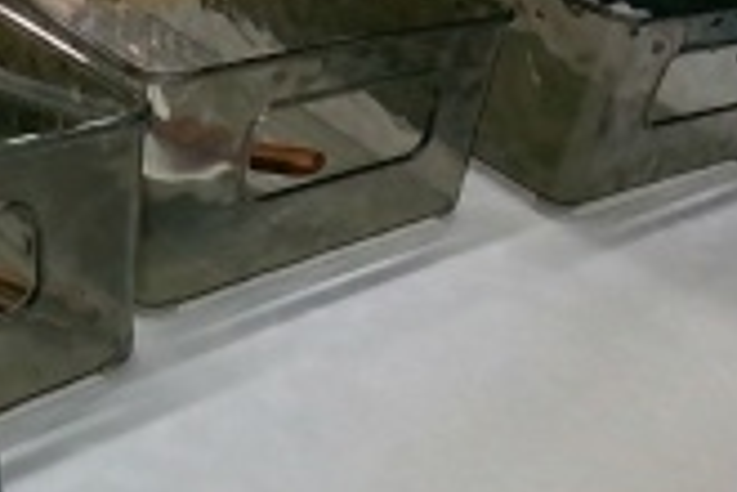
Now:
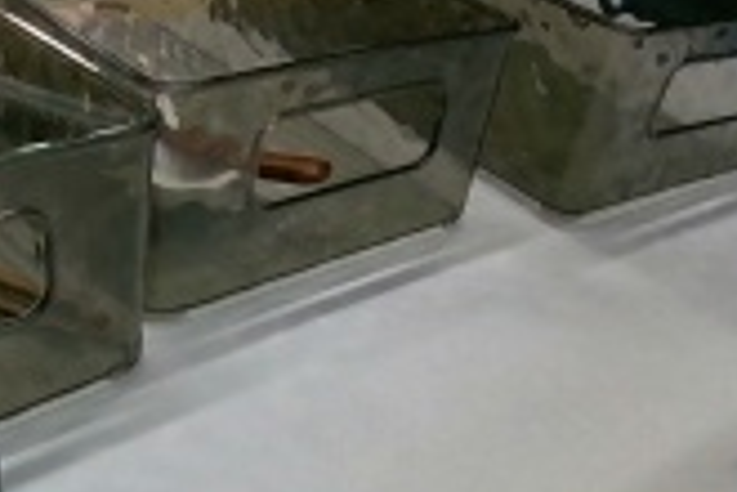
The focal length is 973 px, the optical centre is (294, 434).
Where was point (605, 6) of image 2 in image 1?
out of view
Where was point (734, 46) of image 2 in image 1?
[731, 34]
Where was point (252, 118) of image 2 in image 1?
[244, 109]
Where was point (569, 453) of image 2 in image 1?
[565, 447]
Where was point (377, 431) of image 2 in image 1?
[371, 426]
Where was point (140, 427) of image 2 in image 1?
[132, 422]
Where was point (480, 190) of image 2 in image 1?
[475, 181]
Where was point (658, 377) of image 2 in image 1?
[655, 370]
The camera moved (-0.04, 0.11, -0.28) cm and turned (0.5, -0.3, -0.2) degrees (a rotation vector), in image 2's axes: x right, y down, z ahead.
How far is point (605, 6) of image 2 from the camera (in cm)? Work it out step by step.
Same point in image 1: out of view, so can't triangulate
Estimated depth ≈ 50.6 cm
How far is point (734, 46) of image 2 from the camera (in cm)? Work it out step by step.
Same point in image 1: (731, 34)
Lens distortion: small
Without the rotation = (731, 34) rotated by (-0.5, 0.3, 0.2) degrees = (737, 44)
Disparity in x = 737 − 734 = 3 px, too small to triangulate
Estimated depth ≈ 38.5 cm
